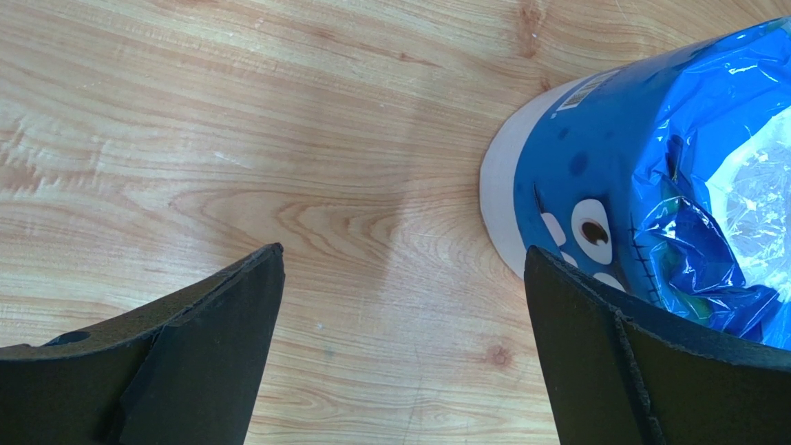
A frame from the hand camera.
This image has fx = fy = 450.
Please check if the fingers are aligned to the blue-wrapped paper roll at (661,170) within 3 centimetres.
No.

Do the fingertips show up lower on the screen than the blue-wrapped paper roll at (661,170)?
Yes.

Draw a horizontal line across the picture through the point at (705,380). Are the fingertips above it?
Yes.

